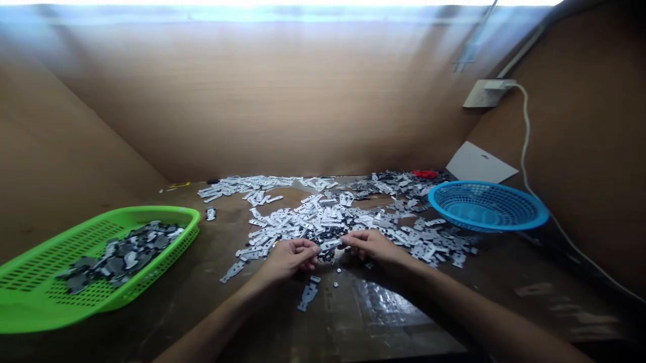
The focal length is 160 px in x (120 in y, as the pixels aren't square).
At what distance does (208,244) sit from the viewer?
1.344 feet

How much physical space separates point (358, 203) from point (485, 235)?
0.35 meters

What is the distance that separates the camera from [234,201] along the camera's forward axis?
0.57m

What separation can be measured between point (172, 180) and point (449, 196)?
105.9cm

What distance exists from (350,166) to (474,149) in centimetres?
44.9

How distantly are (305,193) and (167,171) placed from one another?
0.56 m

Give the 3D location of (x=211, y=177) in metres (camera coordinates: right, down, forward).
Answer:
(-0.482, -0.016, 0.664)

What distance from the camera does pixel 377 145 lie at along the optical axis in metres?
0.63

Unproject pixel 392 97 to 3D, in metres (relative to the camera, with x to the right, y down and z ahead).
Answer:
(0.215, -0.359, 0.517)

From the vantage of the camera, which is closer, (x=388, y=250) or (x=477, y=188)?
(x=388, y=250)

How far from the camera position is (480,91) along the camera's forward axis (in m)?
0.45

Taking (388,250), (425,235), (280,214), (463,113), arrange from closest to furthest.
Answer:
(388,250) < (425,235) < (280,214) < (463,113)

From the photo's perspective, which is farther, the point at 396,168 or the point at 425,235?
the point at 396,168

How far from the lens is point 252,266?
354mm

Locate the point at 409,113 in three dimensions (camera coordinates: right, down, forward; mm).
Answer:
(289, -310, 553)

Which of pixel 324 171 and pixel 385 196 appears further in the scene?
pixel 324 171

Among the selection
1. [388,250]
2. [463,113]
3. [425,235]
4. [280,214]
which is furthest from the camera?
[463,113]

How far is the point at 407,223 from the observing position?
1.515ft

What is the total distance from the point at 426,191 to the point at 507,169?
0.756 feet

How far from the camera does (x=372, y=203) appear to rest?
53.5 cm

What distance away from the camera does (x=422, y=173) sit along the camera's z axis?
659 millimetres

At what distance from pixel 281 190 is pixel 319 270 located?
0.38 meters

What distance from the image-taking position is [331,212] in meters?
0.49
